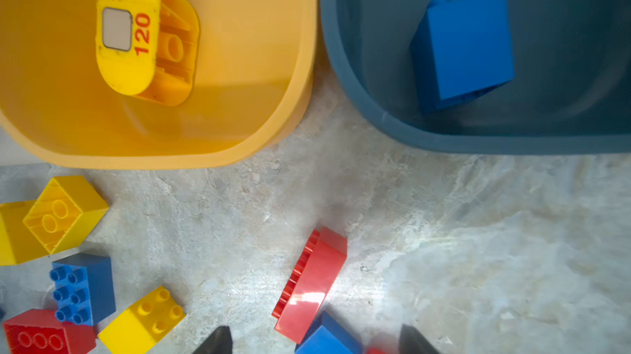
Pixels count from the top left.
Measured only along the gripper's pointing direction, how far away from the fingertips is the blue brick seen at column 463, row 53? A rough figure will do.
Estimated 6 centimeters.

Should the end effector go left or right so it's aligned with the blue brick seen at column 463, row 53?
Right, I think.

